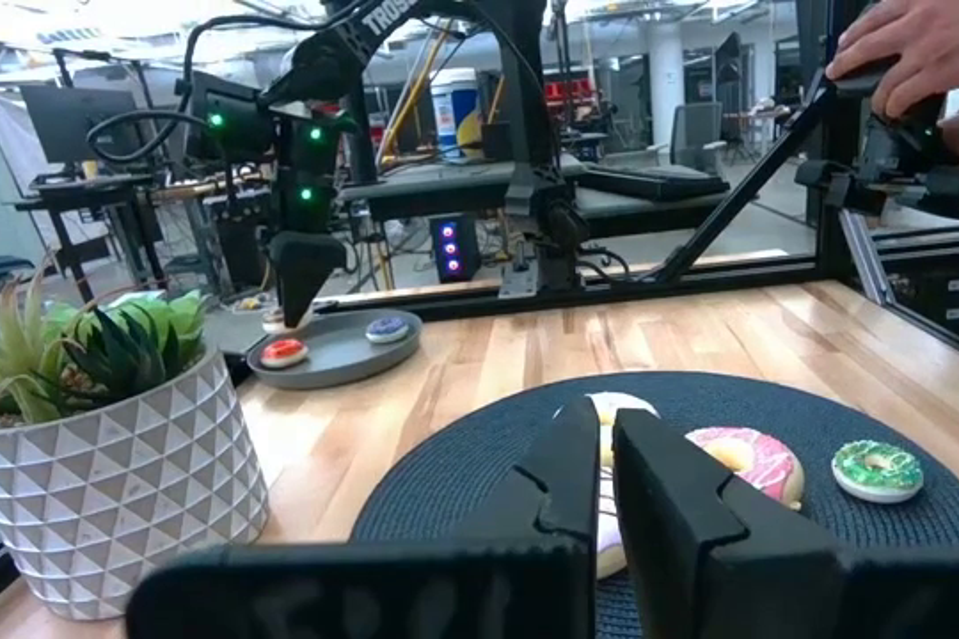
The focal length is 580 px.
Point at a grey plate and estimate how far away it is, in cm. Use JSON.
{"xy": [329, 339], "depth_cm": 70.4}
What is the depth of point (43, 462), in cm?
29.3
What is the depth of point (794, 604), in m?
0.043
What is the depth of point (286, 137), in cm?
52.3
